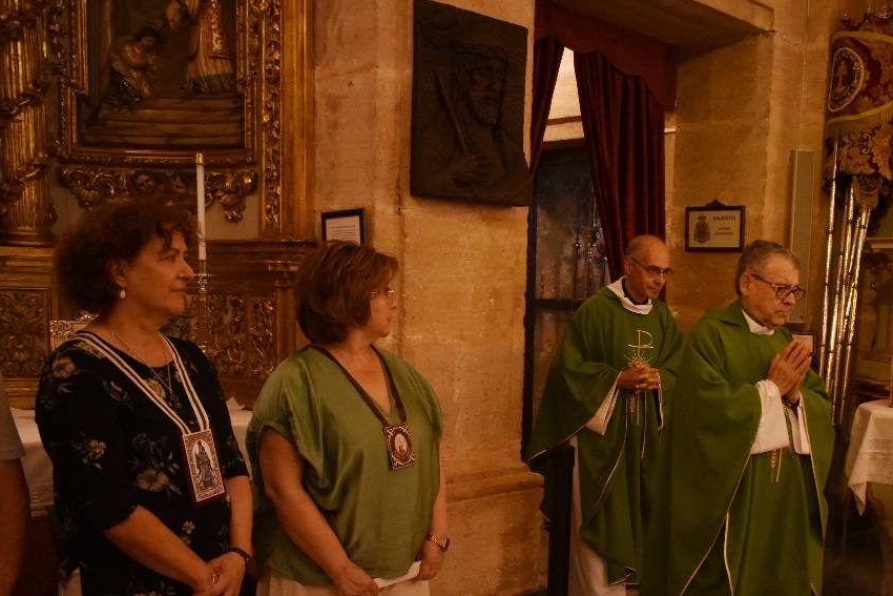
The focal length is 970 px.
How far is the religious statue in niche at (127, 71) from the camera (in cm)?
359.8
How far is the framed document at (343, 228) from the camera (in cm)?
328.1
